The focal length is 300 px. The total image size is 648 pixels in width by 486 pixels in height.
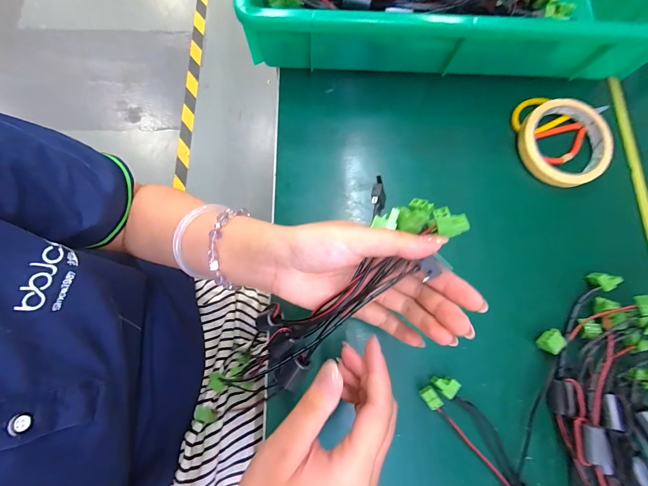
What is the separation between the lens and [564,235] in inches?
12.27

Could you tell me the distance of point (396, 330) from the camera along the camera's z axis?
224 mm

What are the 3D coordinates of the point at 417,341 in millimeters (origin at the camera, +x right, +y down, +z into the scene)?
(67, 70, 215)

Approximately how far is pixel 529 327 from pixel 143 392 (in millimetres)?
385

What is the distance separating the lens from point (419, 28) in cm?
28.0

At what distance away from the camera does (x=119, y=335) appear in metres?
0.259

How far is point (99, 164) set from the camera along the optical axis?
252 mm

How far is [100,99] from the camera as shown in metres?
1.290

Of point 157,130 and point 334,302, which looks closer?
point 334,302

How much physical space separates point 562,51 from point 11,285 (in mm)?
506

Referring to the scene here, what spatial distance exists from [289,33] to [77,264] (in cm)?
26.0

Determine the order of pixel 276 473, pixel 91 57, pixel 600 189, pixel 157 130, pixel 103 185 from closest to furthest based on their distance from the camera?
pixel 276 473
pixel 103 185
pixel 600 189
pixel 157 130
pixel 91 57

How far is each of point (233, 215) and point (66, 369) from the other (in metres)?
0.151

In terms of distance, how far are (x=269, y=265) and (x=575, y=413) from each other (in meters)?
0.291

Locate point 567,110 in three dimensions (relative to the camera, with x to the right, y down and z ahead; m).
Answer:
(0.266, -0.145, 0.331)

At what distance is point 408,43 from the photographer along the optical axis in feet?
0.994

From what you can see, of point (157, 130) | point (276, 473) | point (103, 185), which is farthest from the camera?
point (157, 130)

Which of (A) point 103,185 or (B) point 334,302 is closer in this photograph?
(B) point 334,302

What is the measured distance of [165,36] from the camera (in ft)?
4.662

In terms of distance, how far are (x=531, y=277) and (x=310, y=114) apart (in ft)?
0.946

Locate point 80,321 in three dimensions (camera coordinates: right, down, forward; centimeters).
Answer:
(-17.4, 5.6, 21.7)

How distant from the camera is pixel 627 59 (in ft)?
1.056
